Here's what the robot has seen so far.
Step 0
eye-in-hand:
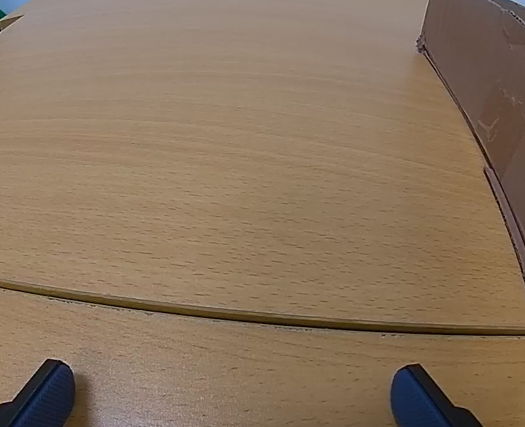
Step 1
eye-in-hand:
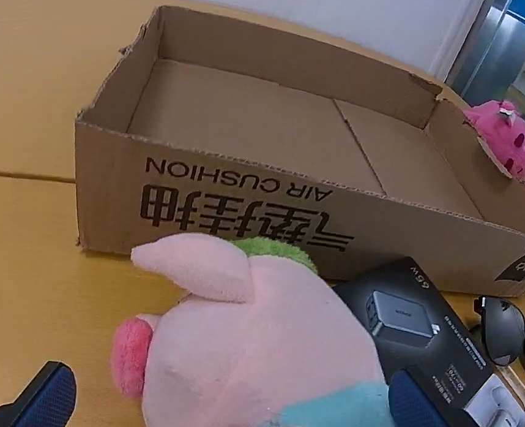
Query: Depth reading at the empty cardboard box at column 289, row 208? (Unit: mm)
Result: About 210 mm
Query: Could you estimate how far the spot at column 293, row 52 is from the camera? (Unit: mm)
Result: About 485 mm
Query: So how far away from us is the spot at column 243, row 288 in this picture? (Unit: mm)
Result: About 130 mm
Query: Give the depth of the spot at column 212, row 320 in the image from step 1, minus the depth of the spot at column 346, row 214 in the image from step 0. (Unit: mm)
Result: -34 mm
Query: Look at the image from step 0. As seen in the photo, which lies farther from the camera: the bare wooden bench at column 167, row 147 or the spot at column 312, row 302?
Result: The bare wooden bench at column 167, row 147
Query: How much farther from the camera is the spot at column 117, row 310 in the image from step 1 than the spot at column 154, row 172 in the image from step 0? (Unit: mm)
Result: 31 mm
